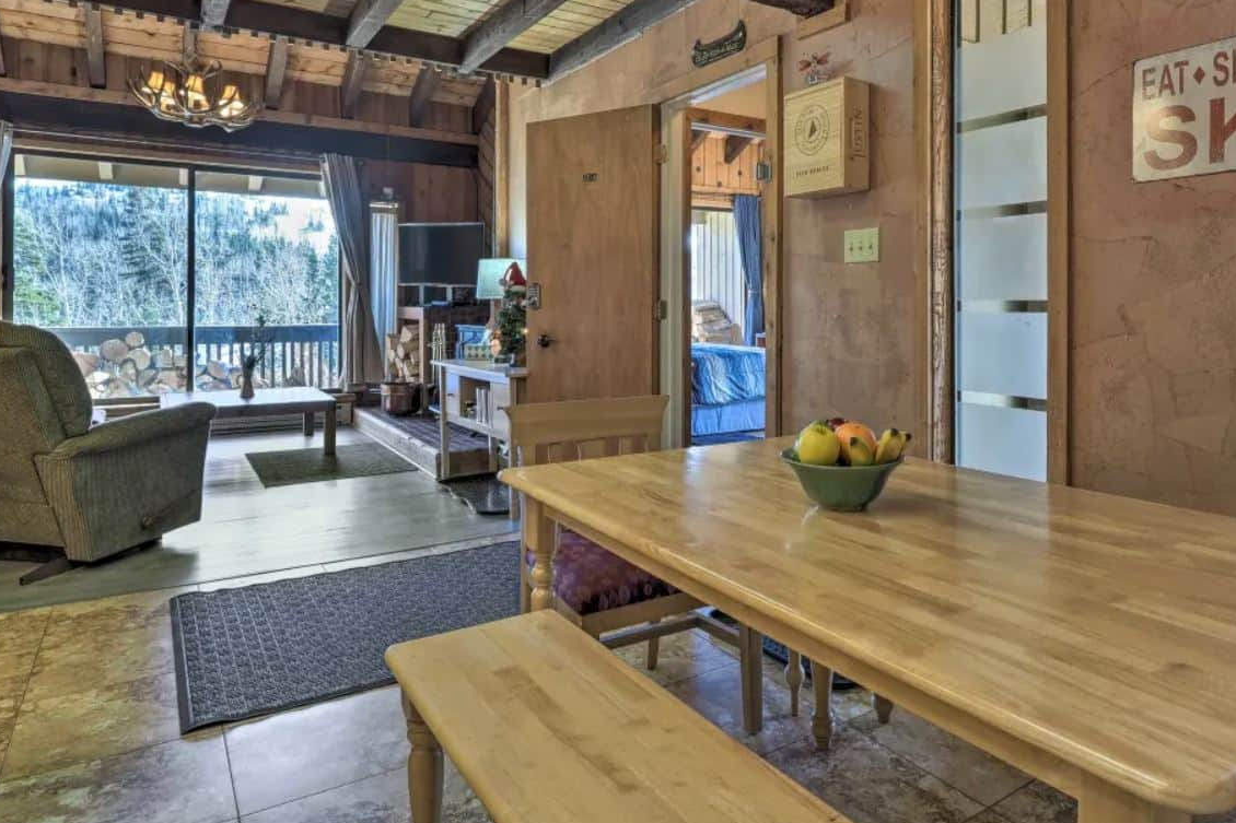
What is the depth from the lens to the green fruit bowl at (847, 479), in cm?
147.2
